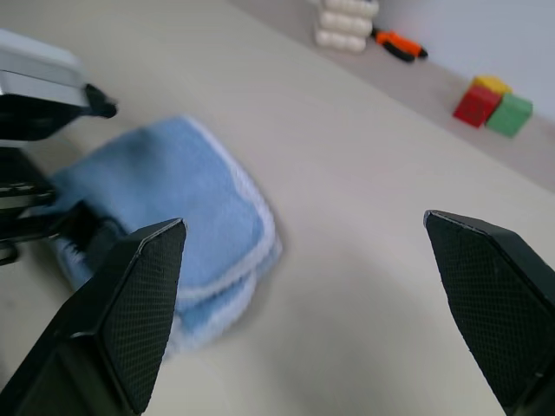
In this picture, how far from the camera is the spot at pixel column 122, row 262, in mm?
69 mm

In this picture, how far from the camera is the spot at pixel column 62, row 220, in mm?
202 mm

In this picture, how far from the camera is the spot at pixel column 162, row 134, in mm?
285 mm

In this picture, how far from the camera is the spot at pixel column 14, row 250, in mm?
182 mm

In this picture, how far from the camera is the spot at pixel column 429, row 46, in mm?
568 mm

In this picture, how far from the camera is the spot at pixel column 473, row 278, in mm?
79 mm

